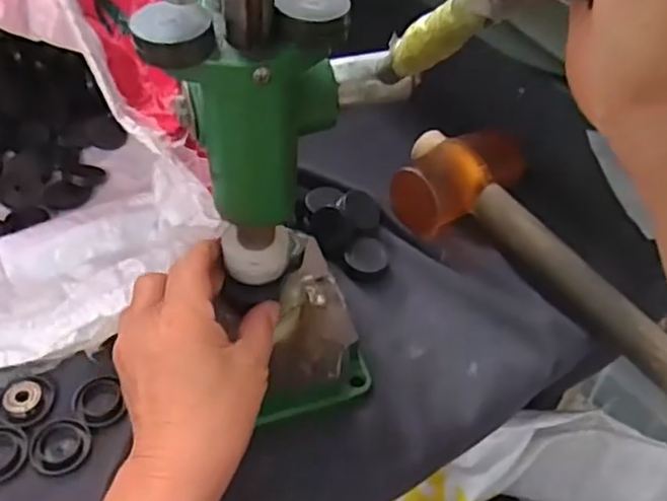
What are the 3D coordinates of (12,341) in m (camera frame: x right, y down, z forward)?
(-0.207, 0.059, 0.435)

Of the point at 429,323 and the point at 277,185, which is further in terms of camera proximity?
the point at 429,323

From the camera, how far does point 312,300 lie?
44.4 cm

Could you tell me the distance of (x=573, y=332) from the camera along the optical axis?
47.3 cm

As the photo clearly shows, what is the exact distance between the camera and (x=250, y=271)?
38.4 cm

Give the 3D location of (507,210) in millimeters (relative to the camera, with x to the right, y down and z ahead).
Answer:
(131, -30, 508)

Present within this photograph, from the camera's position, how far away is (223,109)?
0.312 metres

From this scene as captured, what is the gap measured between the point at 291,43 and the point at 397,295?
0.243m

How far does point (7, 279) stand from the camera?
450 millimetres

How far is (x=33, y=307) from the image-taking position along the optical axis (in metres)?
0.440

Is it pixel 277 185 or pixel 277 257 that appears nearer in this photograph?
pixel 277 185

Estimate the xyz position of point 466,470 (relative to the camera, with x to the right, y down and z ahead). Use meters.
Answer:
(0.103, 0.170, 0.523)

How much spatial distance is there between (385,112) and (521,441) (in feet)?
1.021

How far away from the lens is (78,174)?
21.13 inches

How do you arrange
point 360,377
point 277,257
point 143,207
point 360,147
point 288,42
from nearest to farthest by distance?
point 288,42
point 277,257
point 360,377
point 143,207
point 360,147

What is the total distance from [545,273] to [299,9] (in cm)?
29.9

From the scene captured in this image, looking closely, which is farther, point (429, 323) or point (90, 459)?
point (429, 323)

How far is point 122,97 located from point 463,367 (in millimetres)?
275

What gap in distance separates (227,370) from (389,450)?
133 millimetres

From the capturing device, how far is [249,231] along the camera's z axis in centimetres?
38.4

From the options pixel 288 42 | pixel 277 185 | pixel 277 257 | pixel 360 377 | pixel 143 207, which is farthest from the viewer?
pixel 143 207

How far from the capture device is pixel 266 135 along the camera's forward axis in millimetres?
324

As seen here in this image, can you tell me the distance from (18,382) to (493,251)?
346 mm
